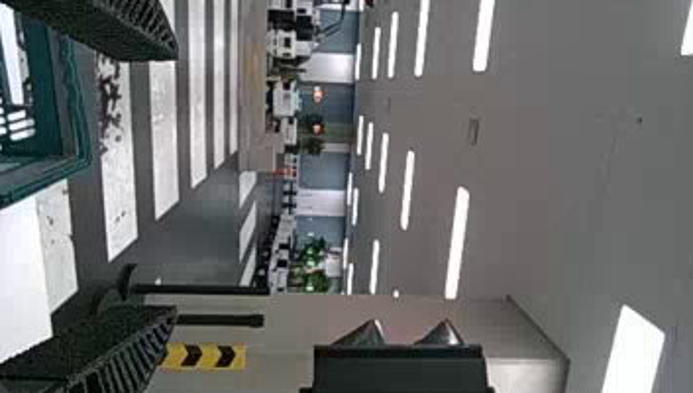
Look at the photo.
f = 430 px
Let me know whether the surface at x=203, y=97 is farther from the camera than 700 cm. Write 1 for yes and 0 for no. 0
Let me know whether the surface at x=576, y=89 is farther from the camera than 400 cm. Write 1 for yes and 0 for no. 0
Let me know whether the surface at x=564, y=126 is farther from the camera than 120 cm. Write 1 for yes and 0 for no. 1
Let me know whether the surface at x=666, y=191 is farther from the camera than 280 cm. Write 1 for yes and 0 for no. 0
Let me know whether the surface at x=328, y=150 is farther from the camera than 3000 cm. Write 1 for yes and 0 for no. 0
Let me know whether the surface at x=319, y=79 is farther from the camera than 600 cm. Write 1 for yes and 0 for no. 1
